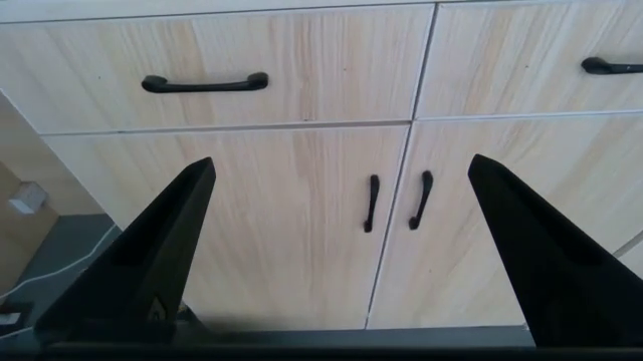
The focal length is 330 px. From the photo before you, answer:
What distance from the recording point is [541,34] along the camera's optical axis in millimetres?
300

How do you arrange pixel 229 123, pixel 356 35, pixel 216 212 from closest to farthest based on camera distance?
pixel 356 35
pixel 229 123
pixel 216 212

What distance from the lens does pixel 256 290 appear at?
782mm

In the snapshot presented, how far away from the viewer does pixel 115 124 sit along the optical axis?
351 millimetres

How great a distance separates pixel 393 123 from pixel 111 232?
52.56 inches

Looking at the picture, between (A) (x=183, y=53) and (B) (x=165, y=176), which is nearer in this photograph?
(A) (x=183, y=53)

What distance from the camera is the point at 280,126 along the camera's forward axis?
364 mm

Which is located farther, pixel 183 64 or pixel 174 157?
pixel 174 157

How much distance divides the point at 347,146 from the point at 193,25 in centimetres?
20.8

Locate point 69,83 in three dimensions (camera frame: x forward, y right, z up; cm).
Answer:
(30.6, -23.3, 9.3)

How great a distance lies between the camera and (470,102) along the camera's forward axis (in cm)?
36.2

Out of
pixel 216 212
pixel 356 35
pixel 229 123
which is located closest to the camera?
pixel 356 35

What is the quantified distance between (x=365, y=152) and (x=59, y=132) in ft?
1.136

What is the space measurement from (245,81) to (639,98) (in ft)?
1.460

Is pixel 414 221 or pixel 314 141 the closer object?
pixel 314 141

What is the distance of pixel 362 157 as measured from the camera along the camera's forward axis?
1.372ft

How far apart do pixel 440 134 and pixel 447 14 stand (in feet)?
0.515

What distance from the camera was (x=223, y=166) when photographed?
0.417 m

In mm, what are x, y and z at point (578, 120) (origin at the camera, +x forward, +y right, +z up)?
(406, 324, 77)

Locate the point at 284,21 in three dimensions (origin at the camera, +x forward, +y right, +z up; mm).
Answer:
(266, -28, 131)

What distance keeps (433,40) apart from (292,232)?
378 millimetres

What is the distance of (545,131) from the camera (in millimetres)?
416

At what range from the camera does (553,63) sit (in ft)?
1.090
